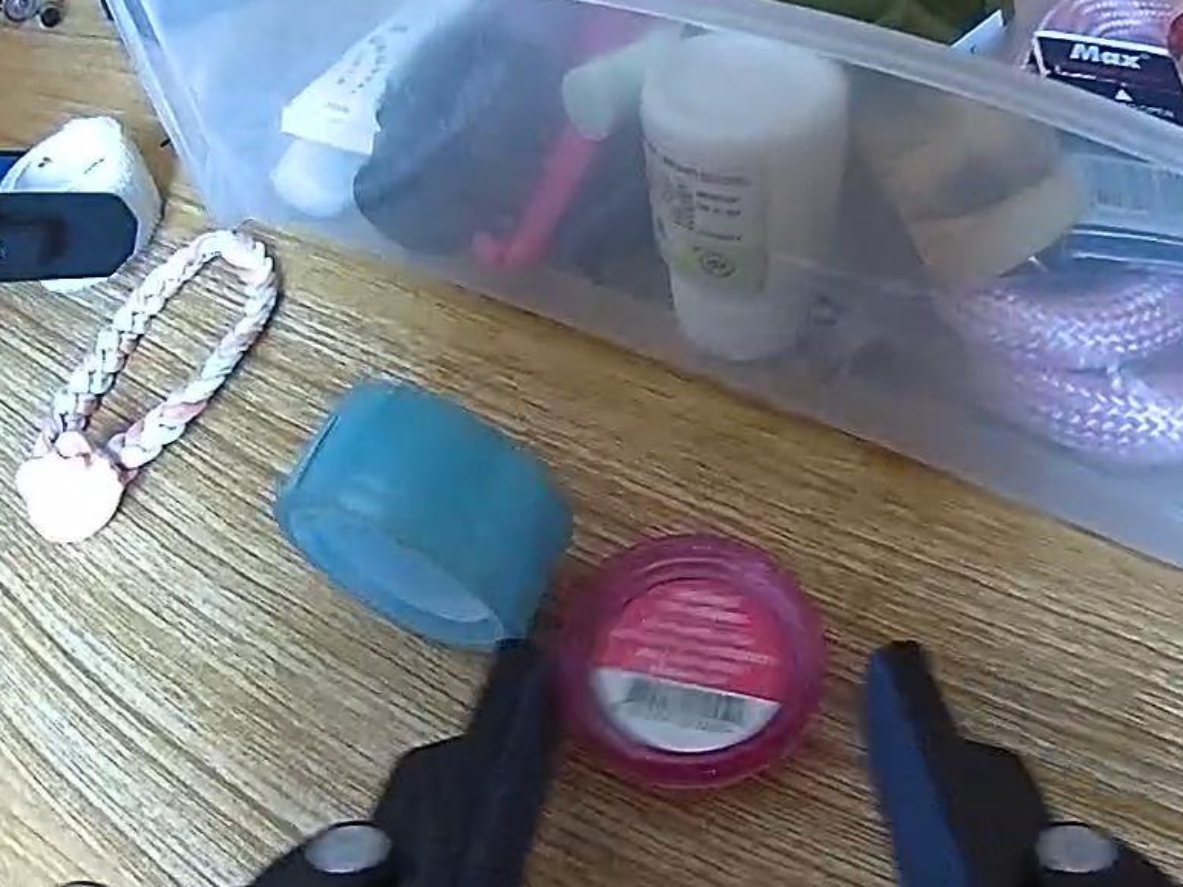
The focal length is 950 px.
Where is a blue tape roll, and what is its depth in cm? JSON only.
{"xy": [409, 503], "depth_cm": 10.9}
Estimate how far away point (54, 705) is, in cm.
12.8
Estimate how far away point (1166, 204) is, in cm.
8.8
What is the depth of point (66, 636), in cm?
13.6
